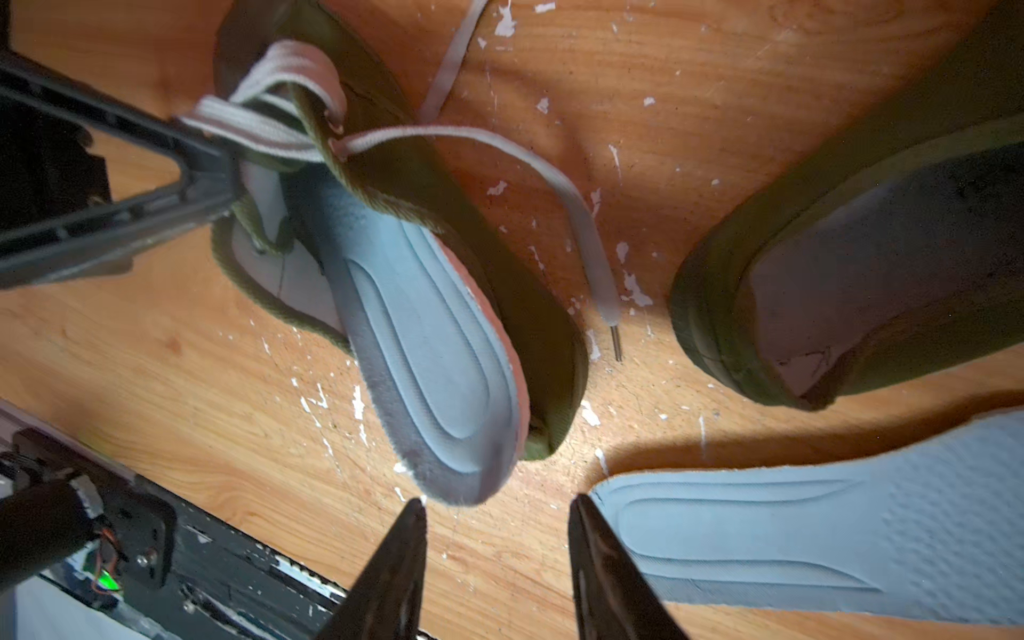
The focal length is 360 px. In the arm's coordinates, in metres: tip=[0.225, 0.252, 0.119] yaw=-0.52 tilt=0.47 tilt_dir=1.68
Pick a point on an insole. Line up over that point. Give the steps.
Insole: at (439, 361)
Where the gripper would land: (558, 393)
Error right in the picture ≈ -0.035 m
Error up in the picture ≈ 0.031 m
Picture right, in the arm's axes = (cos(yaw), sin(yaw)) = (cos(-0.52), sin(-0.52)) = (0.868, -0.497)
Picture up, in the arm's axes = (-sin(yaw), cos(yaw)) = (0.497, 0.868)
Move = error right * picture right + error up * picture up = -0.035 * (0.868, -0.497) + 0.031 * (0.497, 0.868) = (-0.015, 0.044) m
New position = tip + move = (0.225, 0.252) + (-0.015, 0.044) = (0.210, 0.296) m
Length of the move = sqrt((-0.015)^2 + 0.044^2) = 0.046 m
Already lined up (within 0.02 m)? 0.046 >= 0.02, so no
